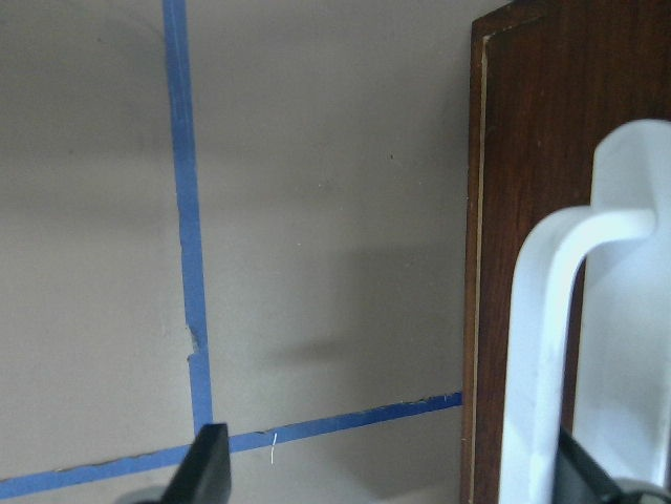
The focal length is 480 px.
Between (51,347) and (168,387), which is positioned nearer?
(51,347)

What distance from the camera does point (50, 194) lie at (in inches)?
8.45

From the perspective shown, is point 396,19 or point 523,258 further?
point 396,19

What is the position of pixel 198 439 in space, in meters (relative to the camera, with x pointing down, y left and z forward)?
(0.052, 0.039, 0.133)

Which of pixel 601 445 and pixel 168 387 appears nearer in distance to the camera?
pixel 601 445

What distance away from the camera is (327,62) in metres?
0.247

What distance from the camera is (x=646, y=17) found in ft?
0.574

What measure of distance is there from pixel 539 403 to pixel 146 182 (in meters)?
0.189

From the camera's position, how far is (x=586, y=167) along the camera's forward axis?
0.206m

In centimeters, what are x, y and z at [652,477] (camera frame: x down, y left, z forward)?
(7.0, -9.6, 14.8)

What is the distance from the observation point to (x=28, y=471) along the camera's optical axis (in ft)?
0.758

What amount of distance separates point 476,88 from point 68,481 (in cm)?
29.5

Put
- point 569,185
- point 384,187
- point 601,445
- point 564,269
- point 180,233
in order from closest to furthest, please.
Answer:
point 564,269, point 601,445, point 569,185, point 180,233, point 384,187

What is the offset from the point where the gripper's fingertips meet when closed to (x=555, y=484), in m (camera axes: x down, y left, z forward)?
(0.002, -0.046, -0.032)

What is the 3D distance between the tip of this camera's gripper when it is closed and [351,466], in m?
0.153

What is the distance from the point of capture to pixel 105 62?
213 millimetres

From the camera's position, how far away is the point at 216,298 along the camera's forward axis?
0.814 feet

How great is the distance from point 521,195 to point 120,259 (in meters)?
0.199

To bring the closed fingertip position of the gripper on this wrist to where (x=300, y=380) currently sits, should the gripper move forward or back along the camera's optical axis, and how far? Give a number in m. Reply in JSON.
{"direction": "forward", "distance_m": 0.113}

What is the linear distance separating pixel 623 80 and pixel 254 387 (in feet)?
0.735

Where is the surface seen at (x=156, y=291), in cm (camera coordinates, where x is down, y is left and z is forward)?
(2.1, 9.0, 23.7)

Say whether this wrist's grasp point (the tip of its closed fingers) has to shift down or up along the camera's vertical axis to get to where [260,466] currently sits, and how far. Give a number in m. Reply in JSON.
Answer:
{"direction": "down", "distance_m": 0.063}

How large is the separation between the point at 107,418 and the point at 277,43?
0.666ft

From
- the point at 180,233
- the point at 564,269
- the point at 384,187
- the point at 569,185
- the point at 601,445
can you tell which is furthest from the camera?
the point at 384,187

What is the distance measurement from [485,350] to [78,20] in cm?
26.5

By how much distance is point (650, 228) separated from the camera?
0.461 ft

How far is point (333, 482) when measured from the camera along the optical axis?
11.49 inches
